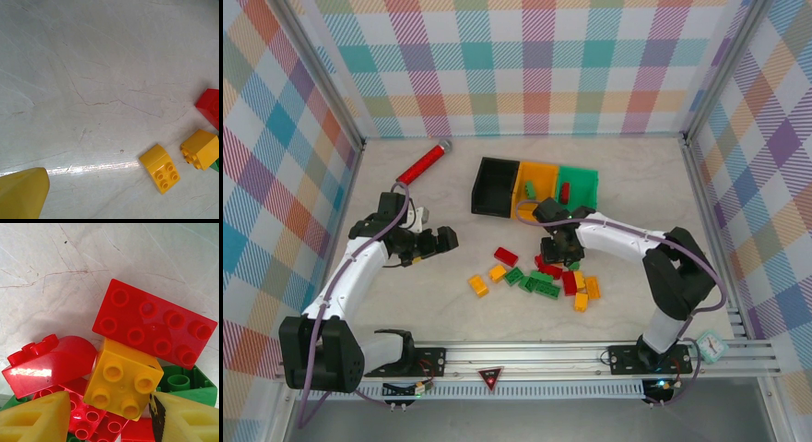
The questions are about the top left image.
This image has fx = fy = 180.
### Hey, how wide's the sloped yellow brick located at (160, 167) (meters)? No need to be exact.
about 0.03 meters

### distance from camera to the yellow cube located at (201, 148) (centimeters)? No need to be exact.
about 22 centimeters

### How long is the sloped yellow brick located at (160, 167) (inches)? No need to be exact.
about 2 inches

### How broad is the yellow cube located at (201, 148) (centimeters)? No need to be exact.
about 5 centimeters

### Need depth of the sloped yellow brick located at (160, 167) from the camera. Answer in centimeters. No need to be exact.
about 21 centimeters

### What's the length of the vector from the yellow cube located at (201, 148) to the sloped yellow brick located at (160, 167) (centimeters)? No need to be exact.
about 6 centimeters

